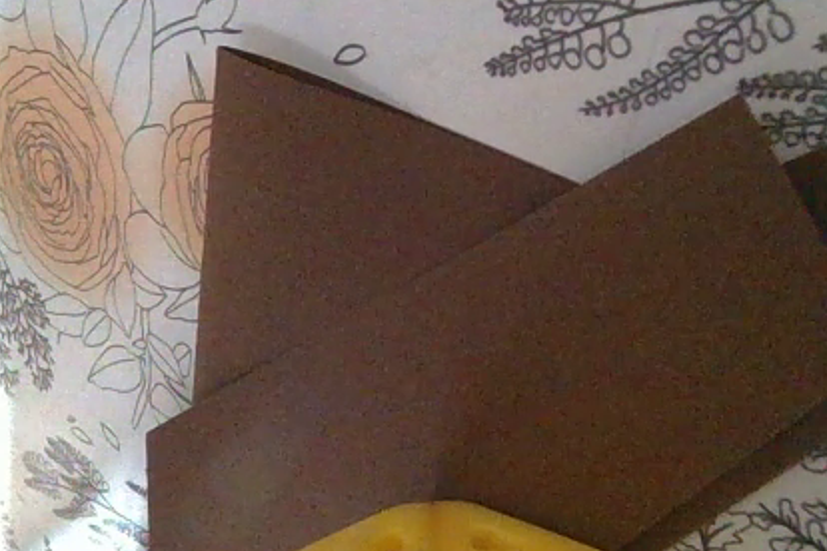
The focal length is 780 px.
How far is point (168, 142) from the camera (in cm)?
10.4
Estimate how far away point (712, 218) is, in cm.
6.3
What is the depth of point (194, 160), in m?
0.10
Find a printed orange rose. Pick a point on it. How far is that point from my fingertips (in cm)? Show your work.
Where the fingertips would meet: pixel (439, 541), depth ≈ 9.3 cm
Printed orange rose: pixel (52, 140), depth ≈ 12.0 cm
Forward = object depth − fingertip depth = 12.0 − 9.3 = 2.7 cm
Right of the fingertips ≈ -5.9 cm
Down from the fingertips ≈ -5.2 cm
Straight-line distance = √(forward² + right² + down²) = √(2.7² + (-5.9)² + (-5.2)²) = 8.3 cm
